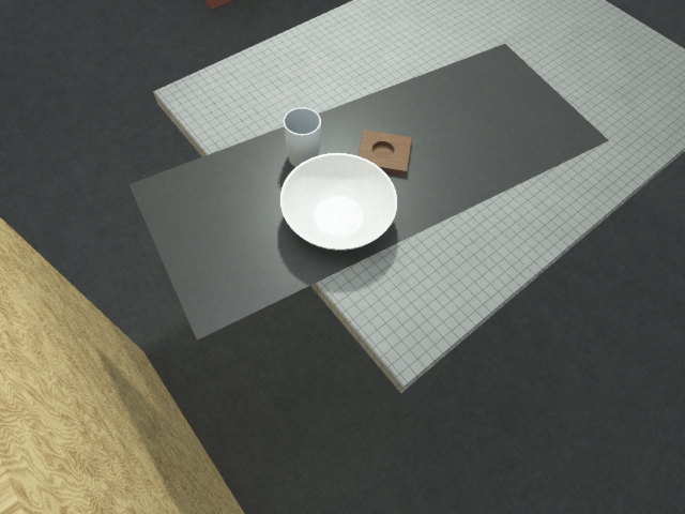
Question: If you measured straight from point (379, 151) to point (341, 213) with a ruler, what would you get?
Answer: 129 millimetres

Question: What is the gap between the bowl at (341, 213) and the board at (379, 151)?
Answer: 28 millimetres

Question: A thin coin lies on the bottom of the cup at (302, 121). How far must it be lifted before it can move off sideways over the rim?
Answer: 68 millimetres

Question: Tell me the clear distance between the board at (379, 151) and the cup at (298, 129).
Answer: 56 millimetres

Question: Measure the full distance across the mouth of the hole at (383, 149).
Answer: 34 millimetres

